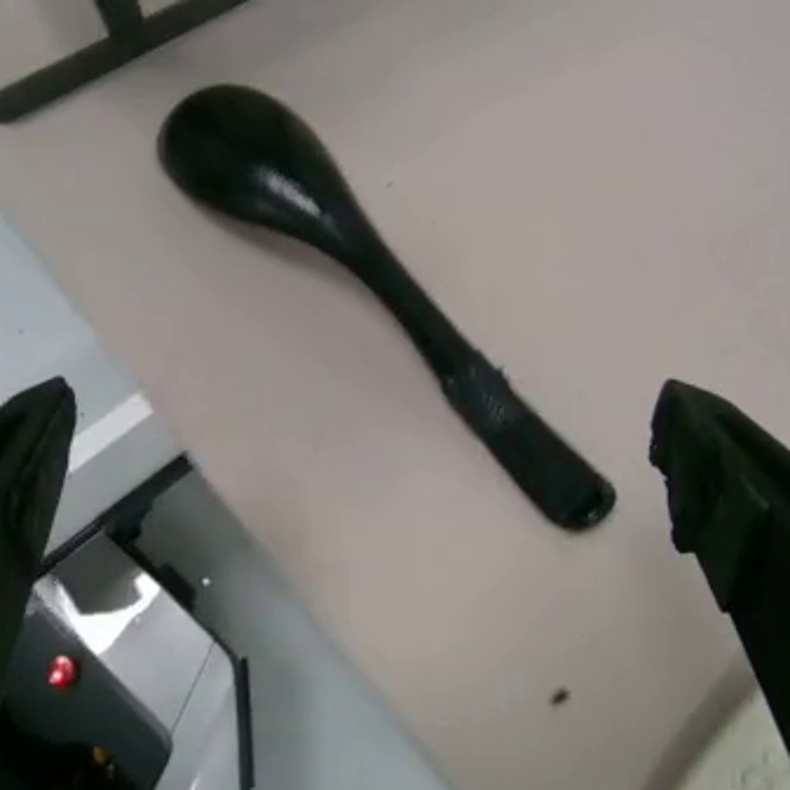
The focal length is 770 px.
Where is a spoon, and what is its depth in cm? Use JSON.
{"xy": [390, 294], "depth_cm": 19.1}
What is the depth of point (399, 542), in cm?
18.4
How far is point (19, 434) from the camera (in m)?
0.102
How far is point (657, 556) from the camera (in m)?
0.184
